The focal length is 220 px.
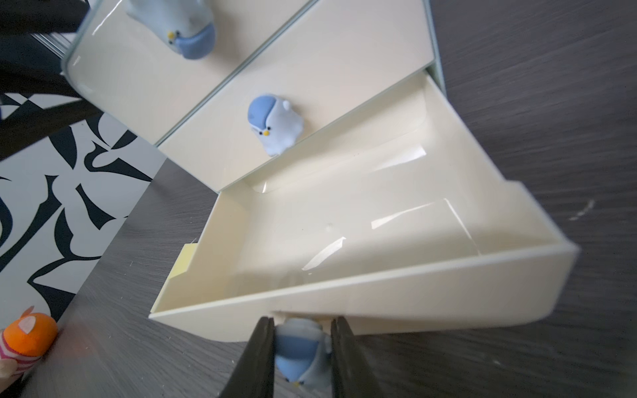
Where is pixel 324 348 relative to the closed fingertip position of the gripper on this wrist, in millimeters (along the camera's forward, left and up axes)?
(-5, -6, -5)

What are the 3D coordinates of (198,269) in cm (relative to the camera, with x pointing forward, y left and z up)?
(15.3, 7.5, -4.4)

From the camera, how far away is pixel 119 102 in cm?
13.0

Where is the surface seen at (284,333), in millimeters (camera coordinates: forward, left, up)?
(91, 9, -51)

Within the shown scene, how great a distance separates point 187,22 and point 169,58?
0.034m

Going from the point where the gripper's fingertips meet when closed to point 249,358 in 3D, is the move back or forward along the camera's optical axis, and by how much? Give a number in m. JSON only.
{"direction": "back", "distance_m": 0.026}

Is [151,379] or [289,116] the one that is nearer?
[289,116]

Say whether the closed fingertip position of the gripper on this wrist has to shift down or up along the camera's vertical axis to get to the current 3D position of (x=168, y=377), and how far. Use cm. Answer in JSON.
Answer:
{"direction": "down", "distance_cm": 9.2}

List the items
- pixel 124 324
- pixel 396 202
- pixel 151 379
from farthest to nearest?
pixel 124 324 → pixel 151 379 → pixel 396 202

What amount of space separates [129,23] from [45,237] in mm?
694

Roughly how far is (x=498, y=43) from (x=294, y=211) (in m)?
0.199

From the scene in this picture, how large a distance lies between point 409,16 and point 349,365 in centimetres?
13.4

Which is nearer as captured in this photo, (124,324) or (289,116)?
(289,116)

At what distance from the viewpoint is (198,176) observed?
175 mm

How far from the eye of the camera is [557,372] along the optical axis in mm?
79

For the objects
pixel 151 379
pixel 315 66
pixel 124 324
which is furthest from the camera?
pixel 124 324

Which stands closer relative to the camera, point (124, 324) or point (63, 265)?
point (124, 324)

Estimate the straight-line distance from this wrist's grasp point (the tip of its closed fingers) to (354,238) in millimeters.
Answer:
66

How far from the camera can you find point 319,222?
6.62 inches

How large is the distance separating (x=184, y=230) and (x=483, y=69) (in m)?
0.383

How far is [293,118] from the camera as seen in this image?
126 mm

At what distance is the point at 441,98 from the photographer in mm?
116

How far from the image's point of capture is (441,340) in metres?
0.101

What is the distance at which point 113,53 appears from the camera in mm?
111

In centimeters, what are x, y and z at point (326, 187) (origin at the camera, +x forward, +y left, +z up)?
(18.3, -1.6, 1.0)

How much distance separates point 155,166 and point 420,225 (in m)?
0.805

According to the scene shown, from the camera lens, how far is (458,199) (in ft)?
0.398
